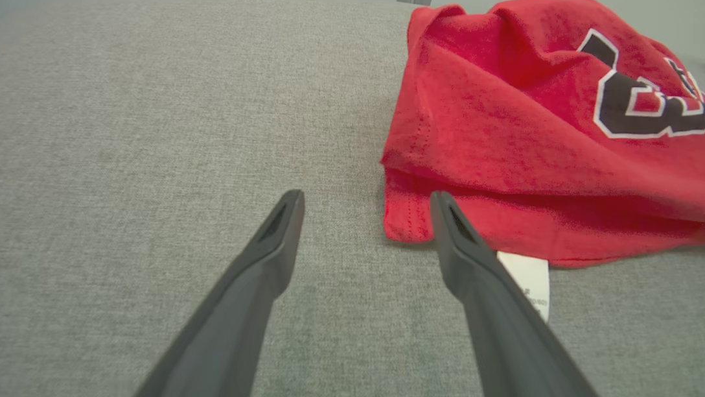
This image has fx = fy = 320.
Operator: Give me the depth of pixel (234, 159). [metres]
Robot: 0.172 metres.
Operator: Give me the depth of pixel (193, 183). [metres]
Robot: 0.160 metres.
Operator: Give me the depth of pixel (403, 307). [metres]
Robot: 0.141 metres.
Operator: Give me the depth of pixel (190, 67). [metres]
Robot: 0.217 metres.
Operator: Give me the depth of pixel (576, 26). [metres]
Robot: 0.173 metres.
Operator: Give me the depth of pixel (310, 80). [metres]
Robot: 0.222 metres.
